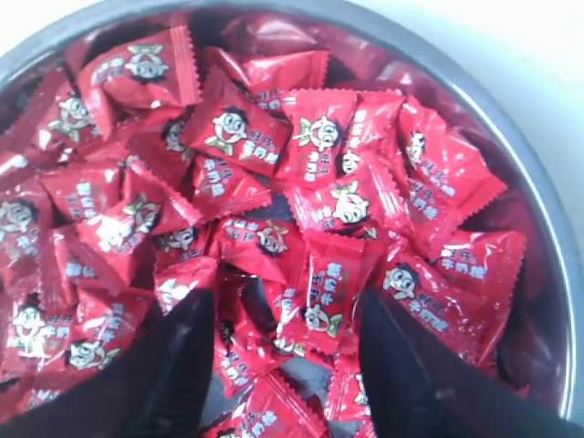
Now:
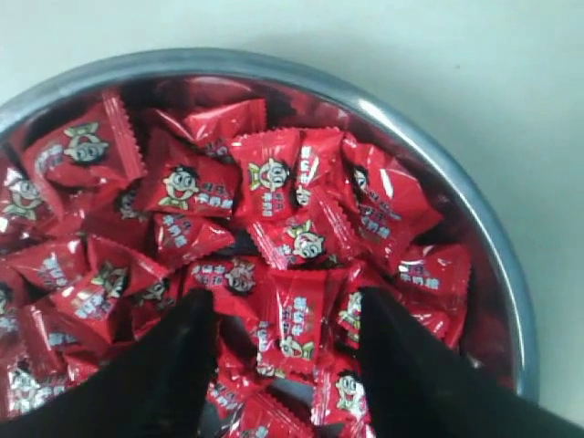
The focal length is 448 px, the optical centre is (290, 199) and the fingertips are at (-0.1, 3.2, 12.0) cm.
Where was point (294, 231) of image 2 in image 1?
[338, 191]
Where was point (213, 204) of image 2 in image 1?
[258, 155]
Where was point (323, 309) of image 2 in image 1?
[357, 281]
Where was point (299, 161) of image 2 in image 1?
[352, 125]
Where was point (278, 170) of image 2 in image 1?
[330, 129]
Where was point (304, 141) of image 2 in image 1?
[360, 105]
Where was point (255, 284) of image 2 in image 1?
[287, 248]
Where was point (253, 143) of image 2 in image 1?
[308, 99]
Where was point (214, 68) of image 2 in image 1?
[289, 5]
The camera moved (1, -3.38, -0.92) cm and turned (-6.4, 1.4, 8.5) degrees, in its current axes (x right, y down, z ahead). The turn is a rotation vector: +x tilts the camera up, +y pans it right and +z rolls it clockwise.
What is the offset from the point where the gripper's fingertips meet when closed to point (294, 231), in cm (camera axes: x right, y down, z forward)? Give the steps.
In image 1: (338, 191)
Lens distortion: small
With the camera's turn undone = (338, 191) rotated by (6.4, -1.4, -8.5) degrees = (322, 135)
Shift in y = 135 - 231 = -96 px
Pixels from centre = 135 - 199 = -64 px
Depth = (focal length * move down - pixels from centre * move ahead) / shift = (448 * (-3.38) - (-64) * (-0.92)) / (-96) = (-1514.24 - 58.88) / (-96) = -1573.12 / (-96) = 16.4 cm
Right of the camera = (x - centre x) * depth / focal length = (294 - 290) * 16.4 / 448 = 0.1 cm
Down from the camera = (y - centre y) * depth / focal length = (231 - 199) * 16.4 / 448 = 1.2 cm
From the fingertips = (right, down, depth) - fingertips = (0.1, 1.2, 16.4) - (-0.1, 3.2, 12.0) = (0.2, -2.0, 4.4) cm
Would the fingertips close on that exact spot? no
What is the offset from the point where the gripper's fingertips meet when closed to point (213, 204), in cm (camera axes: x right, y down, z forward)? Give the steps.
In image 1: (258, 155)
Lens distortion: small
With the camera's turn undone = (258, 155) rotated by (6.4, -1.4, -8.5) degrees = (236, 110)
Shift in y = 110 - 204 = -94 px
Pixels from centre = 110 - 199 = -89 px
Depth = (focal length * move down - pixels from centre * move ahead) / shift = (448 * (-3.38) - (-89) * (-0.92)) / (-94) = (-1514.24 - 81.88) / (-94) = -1596.12 / (-94) = 17.0 cm
Right of the camera = (x - centre x) * depth / focal length = (213 - 290) * 17.0 / 448 = -2.9 cm
Down from the camera = (y - centre y) * depth / focal length = (204 - 199) * 17.0 / 448 = 0.2 cm
From the fingertips = (right, down, depth) - fingertips = (-2.9, 0.2, 17.0) - (-0.1, 3.2, 12.0) = (-2.8, -3.0, 5.0) cm
Would the fingertips close on that exact spot? no
